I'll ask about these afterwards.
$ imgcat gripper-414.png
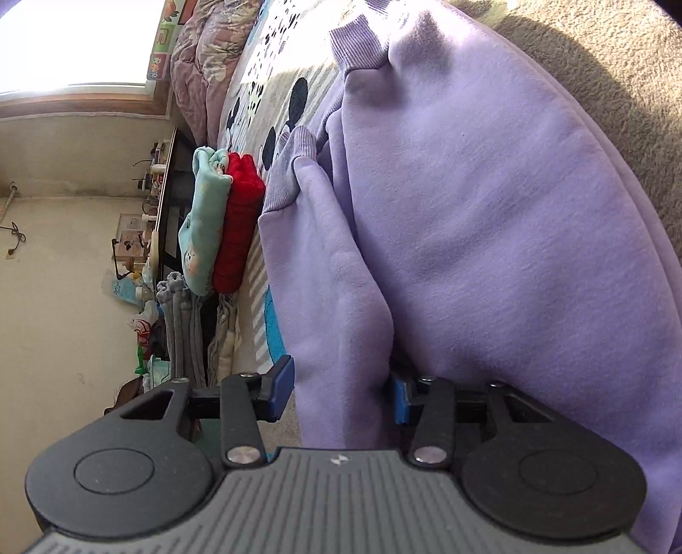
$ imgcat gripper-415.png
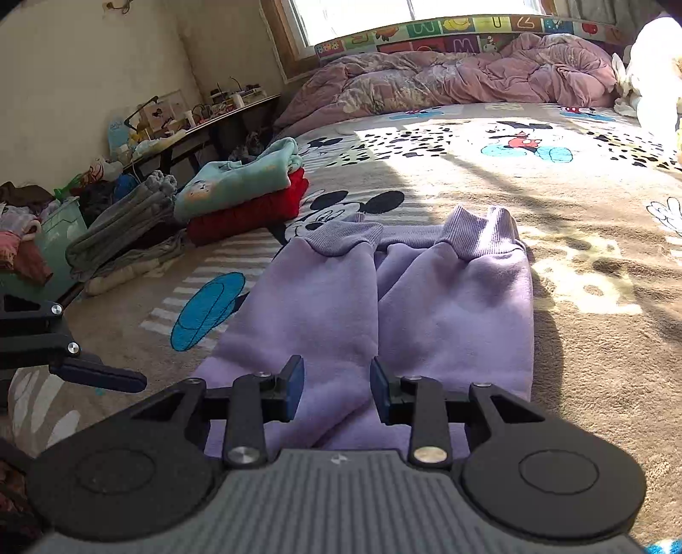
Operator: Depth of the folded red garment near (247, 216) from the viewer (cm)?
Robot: 47.4 cm
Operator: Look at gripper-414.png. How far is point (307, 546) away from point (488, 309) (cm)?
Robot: 8.7 cm
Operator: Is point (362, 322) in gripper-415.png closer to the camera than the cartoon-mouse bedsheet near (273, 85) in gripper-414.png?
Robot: yep
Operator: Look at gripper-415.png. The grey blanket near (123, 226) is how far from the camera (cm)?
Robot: 47.2 cm
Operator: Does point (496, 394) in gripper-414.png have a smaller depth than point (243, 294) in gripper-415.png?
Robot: yep
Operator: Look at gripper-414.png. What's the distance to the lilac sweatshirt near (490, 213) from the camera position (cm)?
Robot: 9.9 cm
